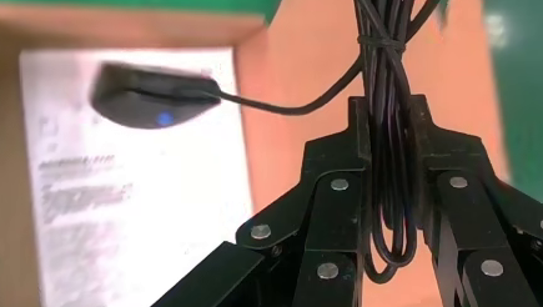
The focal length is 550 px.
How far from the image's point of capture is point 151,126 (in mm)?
401

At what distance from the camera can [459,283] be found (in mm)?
90

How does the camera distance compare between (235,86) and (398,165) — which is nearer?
(398,165)

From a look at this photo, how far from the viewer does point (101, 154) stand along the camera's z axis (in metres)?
0.384

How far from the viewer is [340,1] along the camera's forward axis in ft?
1.378

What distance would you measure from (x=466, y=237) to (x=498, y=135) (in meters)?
0.448

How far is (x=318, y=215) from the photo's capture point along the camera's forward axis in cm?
10.5

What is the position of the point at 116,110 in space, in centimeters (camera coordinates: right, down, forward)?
(-10.4, -3.0, 39.1)

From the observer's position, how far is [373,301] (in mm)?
411

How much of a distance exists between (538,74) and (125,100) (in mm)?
423

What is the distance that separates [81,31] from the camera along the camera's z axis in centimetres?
37.5

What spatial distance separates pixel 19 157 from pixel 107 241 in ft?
0.247

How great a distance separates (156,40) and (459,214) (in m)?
0.336

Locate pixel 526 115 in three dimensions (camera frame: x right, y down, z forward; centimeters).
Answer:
(26.2, -3.8, 52.9)

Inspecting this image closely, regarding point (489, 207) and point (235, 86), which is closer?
point (489, 207)

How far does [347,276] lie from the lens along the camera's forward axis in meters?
0.089

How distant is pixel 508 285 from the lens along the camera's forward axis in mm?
83

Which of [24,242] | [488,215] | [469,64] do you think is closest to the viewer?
[488,215]

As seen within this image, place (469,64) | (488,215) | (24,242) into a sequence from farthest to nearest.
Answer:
(469,64), (24,242), (488,215)

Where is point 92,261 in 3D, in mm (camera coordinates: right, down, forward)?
(-111, 68, 374)

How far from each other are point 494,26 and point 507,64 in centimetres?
4.1

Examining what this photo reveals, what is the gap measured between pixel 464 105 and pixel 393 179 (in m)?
0.356
